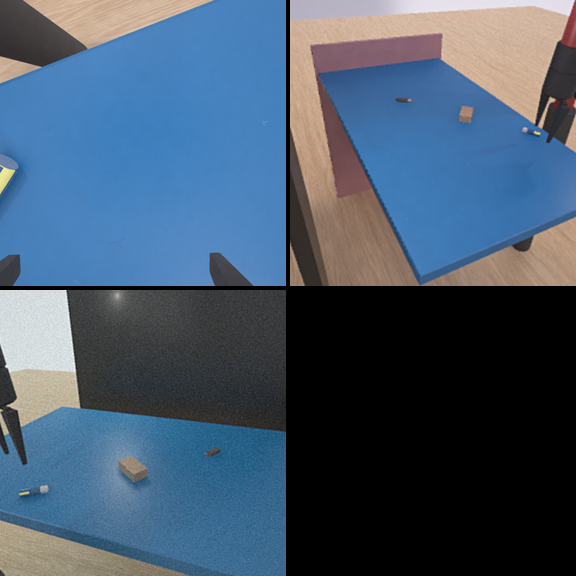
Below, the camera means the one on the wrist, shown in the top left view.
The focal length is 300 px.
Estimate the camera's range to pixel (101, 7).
About 80.4 cm
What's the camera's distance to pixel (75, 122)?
About 16.1 cm
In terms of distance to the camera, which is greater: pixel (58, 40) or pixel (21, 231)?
Pixel (58, 40)
